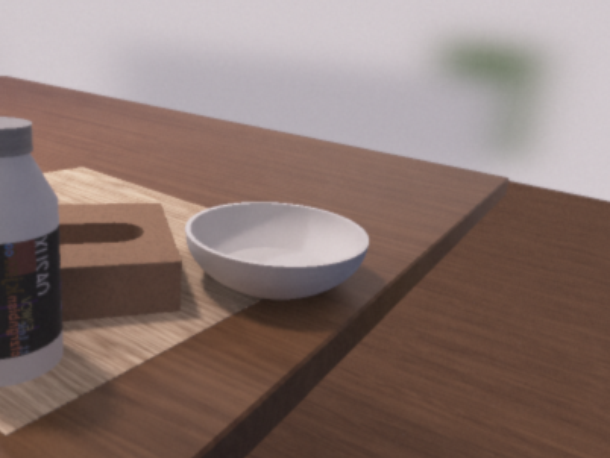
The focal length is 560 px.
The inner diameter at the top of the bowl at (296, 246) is 12.6 cm.
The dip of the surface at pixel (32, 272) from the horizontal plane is 90 degrees.
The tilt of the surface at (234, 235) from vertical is 43 degrees.
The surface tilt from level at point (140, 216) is 0 degrees.
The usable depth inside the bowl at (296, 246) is 3.2 cm.
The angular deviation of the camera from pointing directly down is 70 degrees.
